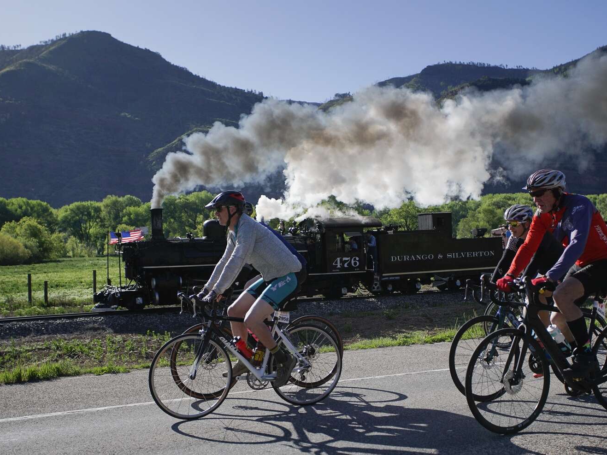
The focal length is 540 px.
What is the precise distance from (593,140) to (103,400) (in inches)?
1001

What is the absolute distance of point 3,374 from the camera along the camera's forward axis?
6937 millimetres

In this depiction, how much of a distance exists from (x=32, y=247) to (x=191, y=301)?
225ft

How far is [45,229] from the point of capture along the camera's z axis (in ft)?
262

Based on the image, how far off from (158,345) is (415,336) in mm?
5211

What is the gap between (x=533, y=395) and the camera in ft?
14.7

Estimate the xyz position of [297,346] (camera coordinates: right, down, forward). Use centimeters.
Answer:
(-7, 123, 557)

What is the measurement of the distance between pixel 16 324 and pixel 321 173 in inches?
665

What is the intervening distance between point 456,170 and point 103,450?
2500 cm

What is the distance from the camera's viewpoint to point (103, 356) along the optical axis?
9.99 m

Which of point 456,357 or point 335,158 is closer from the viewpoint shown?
point 456,357

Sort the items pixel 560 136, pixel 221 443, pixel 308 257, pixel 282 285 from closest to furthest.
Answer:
1. pixel 221 443
2. pixel 282 285
3. pixel 308 257
4. pixel 560 136

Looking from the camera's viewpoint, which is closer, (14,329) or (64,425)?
(64,425)

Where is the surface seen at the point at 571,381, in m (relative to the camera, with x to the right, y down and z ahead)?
(2.34, 1.35, 4.67)

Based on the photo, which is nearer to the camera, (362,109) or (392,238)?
(392,238)

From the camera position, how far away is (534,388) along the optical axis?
4.50 m

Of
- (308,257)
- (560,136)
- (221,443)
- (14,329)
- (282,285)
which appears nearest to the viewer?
(221,443)

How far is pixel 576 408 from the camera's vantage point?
4994 millimetres

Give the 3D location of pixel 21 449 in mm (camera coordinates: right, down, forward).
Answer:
(-2279, 1797, 4424)

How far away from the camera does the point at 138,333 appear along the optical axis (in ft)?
45.7

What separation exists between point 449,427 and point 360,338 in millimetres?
6887

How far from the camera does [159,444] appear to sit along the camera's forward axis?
4424 mm

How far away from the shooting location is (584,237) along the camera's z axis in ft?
15.0
